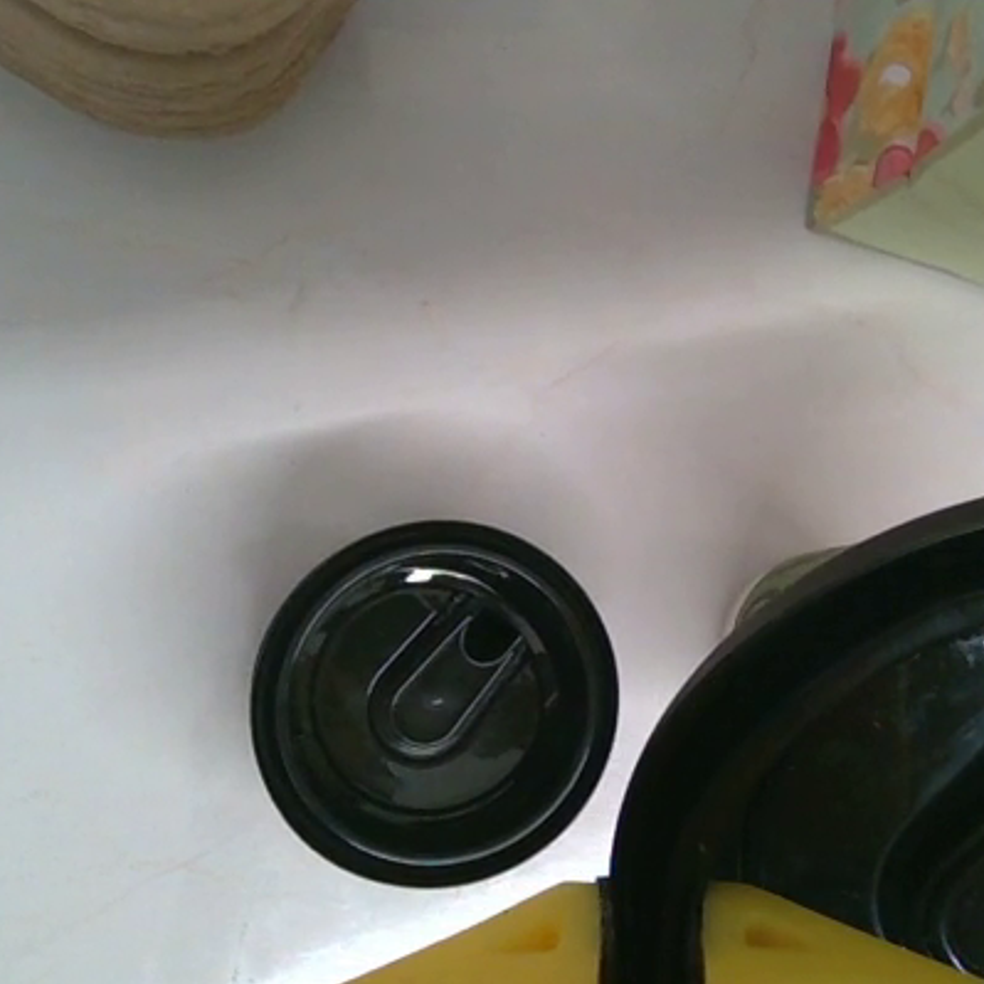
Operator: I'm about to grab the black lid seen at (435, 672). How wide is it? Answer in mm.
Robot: Looks like 90 mm.
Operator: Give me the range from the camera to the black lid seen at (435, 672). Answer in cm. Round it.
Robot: It's about 25 cm away.
